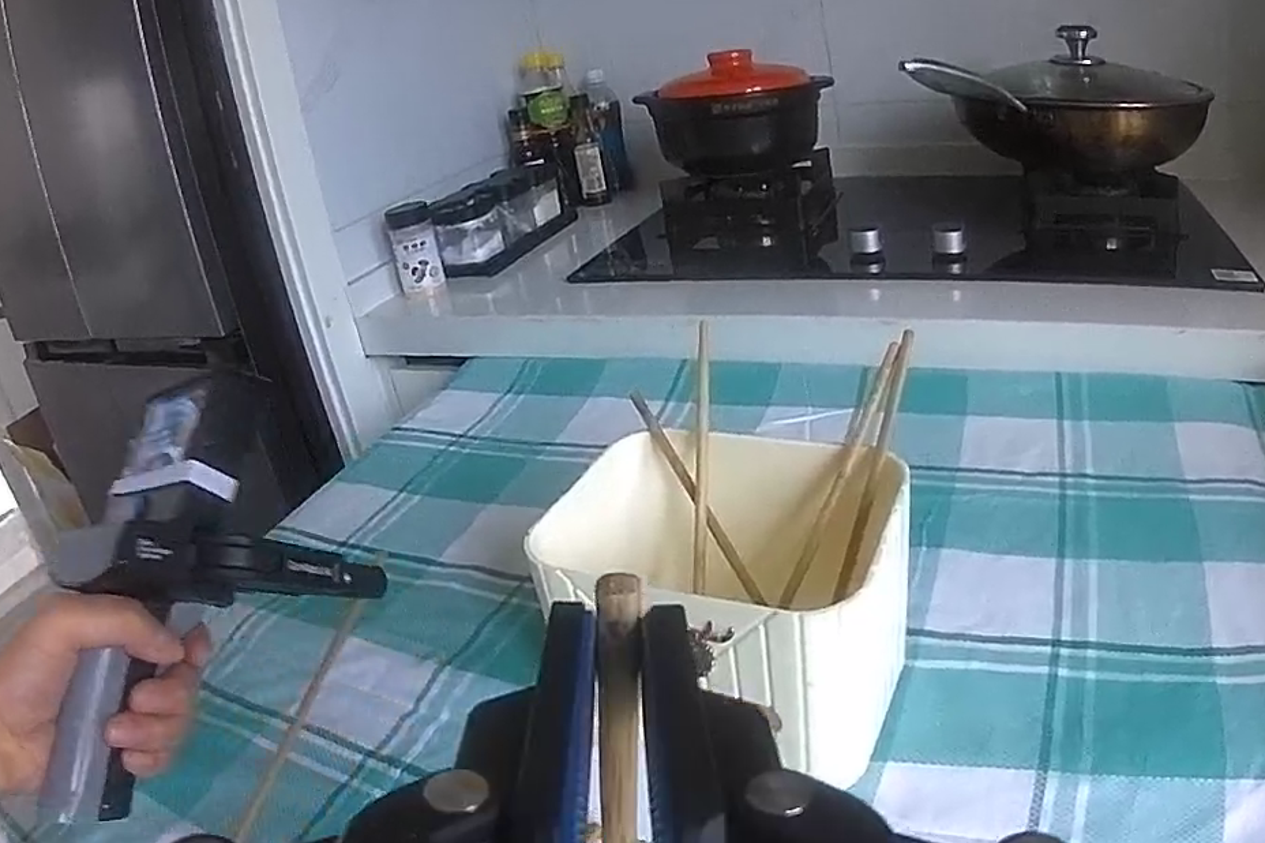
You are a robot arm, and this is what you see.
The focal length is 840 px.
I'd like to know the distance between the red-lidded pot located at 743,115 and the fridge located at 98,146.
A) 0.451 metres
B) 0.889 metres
B
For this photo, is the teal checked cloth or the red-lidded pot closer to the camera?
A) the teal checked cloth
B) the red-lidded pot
A
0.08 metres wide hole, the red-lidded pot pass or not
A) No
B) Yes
A
